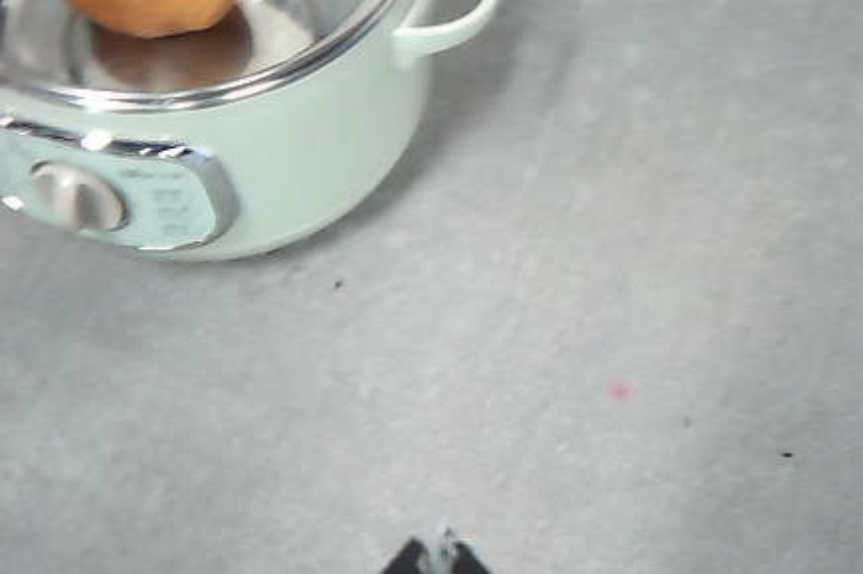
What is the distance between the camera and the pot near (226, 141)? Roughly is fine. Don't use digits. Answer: thirty-seven centimetres
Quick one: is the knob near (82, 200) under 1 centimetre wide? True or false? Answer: false
